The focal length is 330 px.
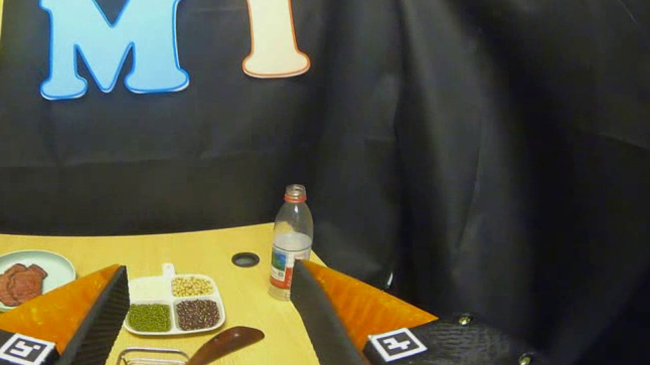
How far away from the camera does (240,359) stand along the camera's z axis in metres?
0.372

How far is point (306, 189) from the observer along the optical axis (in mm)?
861

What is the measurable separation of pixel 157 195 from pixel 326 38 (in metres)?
0.618

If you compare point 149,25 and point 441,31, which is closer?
point 149,25

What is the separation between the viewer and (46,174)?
0.529 m

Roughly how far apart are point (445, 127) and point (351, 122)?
242 mm

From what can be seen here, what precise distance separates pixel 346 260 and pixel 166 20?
0.824m

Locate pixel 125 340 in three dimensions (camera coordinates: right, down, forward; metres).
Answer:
(-0.250, 0.276, 0.349)

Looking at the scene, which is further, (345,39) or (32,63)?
(345,39)

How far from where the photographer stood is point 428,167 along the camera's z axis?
27.95 inches

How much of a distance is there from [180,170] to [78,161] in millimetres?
244

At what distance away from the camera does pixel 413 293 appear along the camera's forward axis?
774mm

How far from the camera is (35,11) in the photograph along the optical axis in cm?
39.8

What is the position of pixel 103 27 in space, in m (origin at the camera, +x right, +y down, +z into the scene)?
(-0.466, -0.386, 0.502)

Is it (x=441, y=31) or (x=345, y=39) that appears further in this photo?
(x=345, y=39)

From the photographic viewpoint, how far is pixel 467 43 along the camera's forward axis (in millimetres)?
631

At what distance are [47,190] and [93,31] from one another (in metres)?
0.448

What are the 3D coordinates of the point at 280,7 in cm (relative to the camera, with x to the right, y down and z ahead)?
(-8.1, -48.4, 68.5)

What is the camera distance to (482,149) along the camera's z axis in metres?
0.639

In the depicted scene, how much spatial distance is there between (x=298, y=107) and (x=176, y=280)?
0.528 m

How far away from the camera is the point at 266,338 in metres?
0.420
